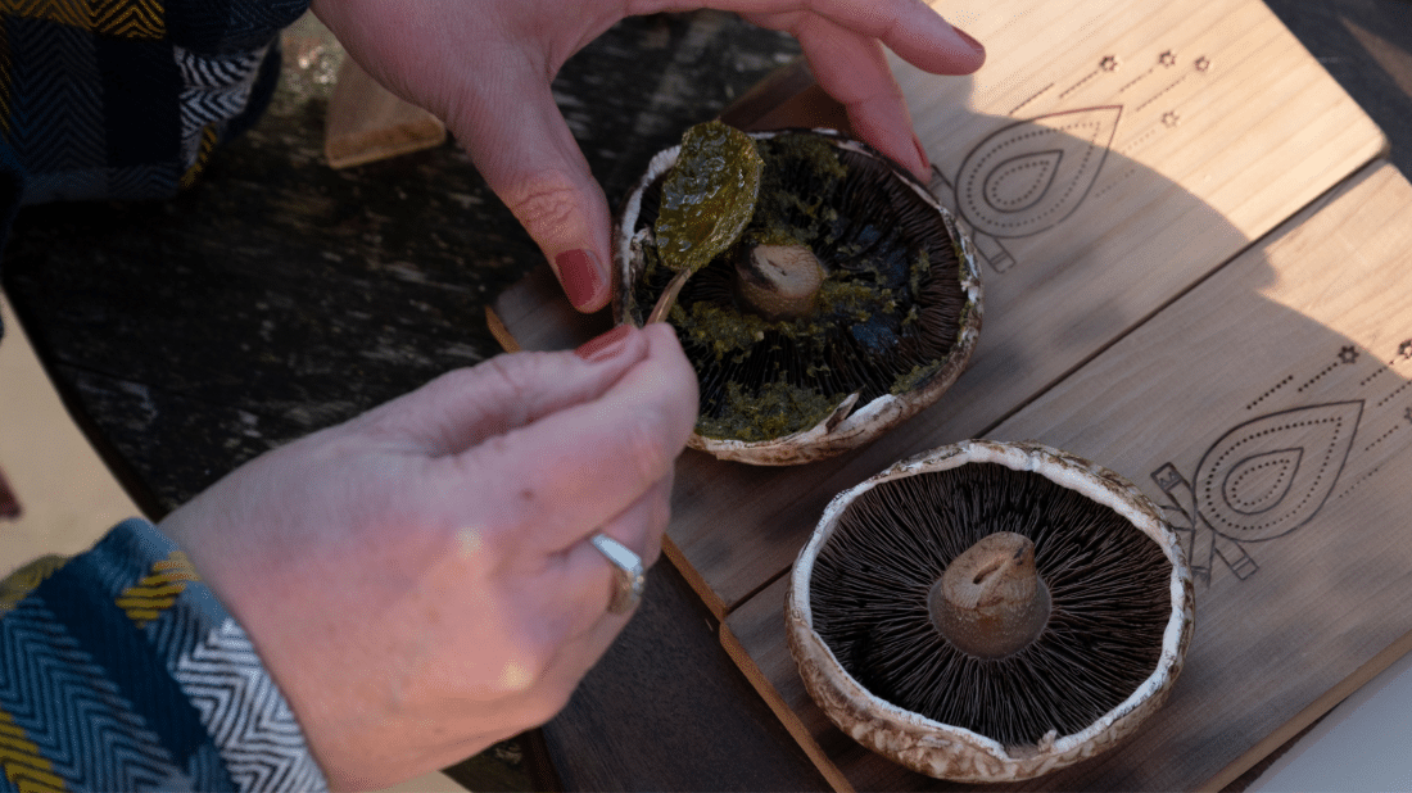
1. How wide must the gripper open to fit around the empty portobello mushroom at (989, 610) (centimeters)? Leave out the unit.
10.5
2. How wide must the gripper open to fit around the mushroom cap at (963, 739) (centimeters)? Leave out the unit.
9.9
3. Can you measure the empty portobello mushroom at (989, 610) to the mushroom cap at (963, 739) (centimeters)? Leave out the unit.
3.2
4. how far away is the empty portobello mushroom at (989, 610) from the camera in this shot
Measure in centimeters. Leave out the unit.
30.5
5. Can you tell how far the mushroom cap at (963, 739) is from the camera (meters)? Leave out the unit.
0.294
